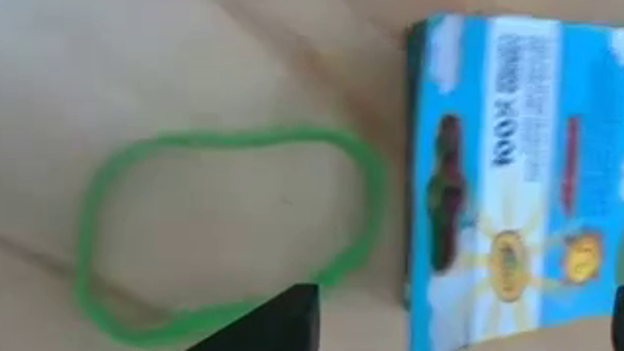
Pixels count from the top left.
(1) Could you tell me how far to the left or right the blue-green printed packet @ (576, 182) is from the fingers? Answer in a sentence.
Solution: For the fingers to line up with the blue-green printed packet @ (576, 182), the hand should shift 0.032 m right.
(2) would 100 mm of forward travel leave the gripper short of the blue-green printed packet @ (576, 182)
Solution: No
